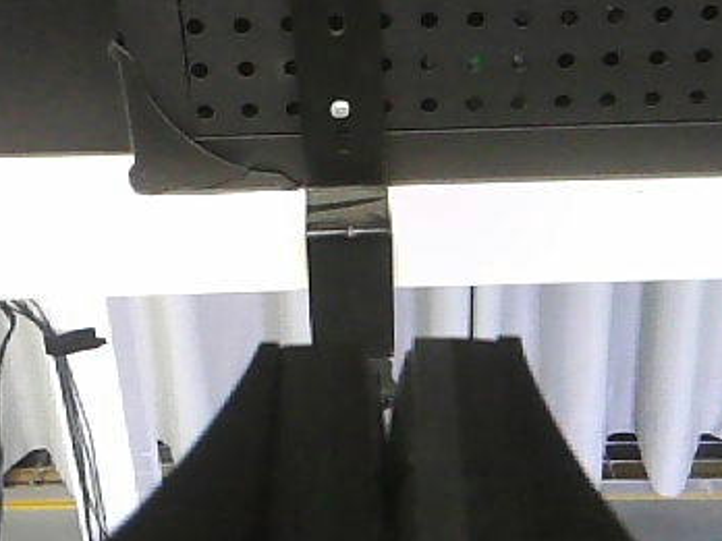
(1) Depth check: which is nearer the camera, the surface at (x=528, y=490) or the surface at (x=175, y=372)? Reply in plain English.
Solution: Checking the surface at (x=528, y=490) against the surface at (x=175, y=372), the one with less depth is the surface at (x=528, y=490).
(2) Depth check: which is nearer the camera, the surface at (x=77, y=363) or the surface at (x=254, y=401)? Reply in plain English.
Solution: Checking the surface at (x=77, y=363) against the surface at (x=254, y=401), the one with less depth is the surface at (x=254, y=401).
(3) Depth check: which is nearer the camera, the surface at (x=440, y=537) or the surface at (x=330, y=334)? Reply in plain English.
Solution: Checking the surface at (x=440, y=537) against the surface at (x=330, y=334), the one with less depth is the surface at (x=440, y=537).
